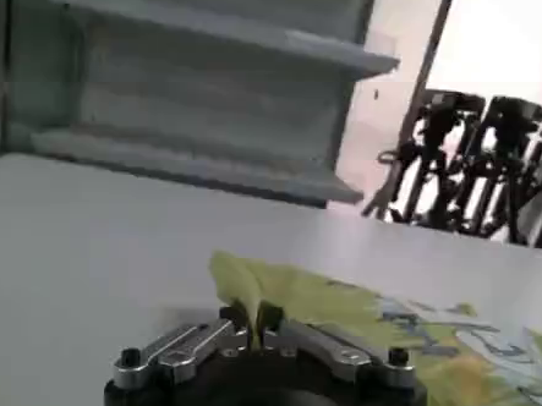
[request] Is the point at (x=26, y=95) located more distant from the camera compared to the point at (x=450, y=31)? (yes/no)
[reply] no
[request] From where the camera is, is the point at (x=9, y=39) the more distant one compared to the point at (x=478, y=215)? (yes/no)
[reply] no
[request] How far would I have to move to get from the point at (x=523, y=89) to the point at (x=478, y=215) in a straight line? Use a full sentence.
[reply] The point at (x=478, y=215) lies at a distance from the point at (x=523, y=89) of about 770 millimeters.
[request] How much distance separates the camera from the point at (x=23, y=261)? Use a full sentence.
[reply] The distance between the camera and the point at (x=23, y=261) comes out to 287 millimeters.
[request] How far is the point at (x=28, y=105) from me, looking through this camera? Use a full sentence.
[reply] The camera sees the point at (x=28, y=105) at a depth of 950 millimeters.
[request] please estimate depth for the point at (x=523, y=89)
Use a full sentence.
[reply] The distance from the camera to the point at (x=523, y=89) is 1834 millimeters.
